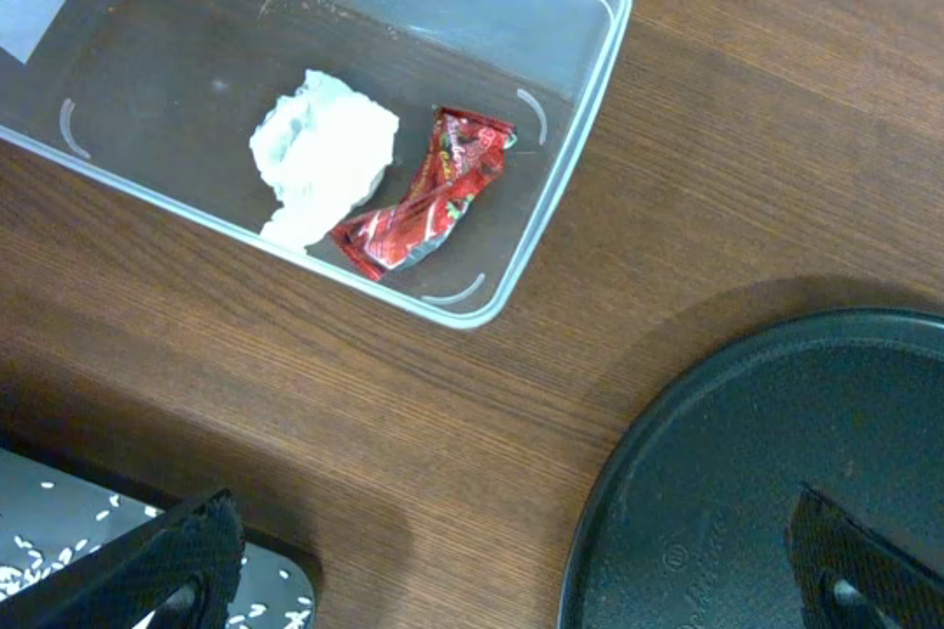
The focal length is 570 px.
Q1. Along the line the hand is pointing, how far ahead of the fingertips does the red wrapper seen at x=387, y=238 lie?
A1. About 214 millimeters.

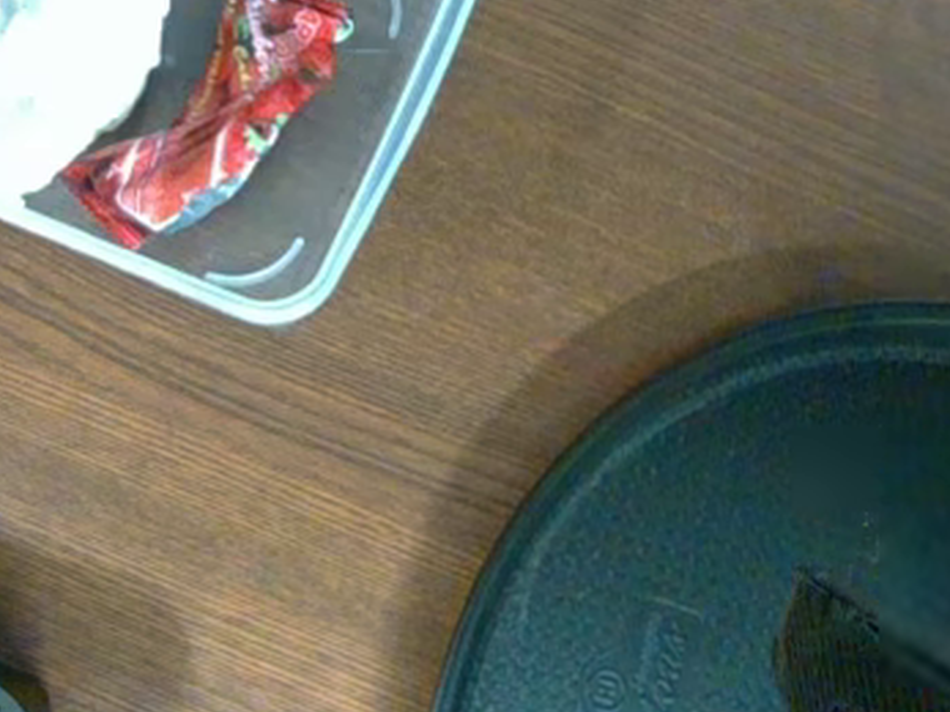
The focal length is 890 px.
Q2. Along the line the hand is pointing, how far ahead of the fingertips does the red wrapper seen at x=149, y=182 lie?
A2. About 214 millimeters.

